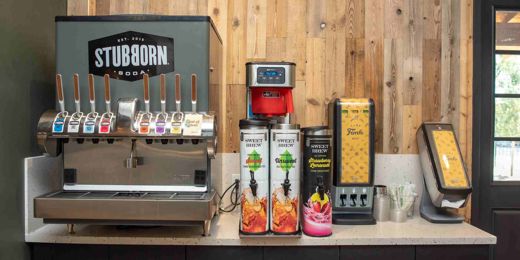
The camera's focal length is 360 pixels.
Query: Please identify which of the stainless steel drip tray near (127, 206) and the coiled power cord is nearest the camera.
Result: The stainless steel drip tray, by the look of it.
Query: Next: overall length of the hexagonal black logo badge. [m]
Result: It's 0.37 m long.
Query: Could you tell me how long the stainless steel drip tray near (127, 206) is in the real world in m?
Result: Roughly 0.73 m at its longest.
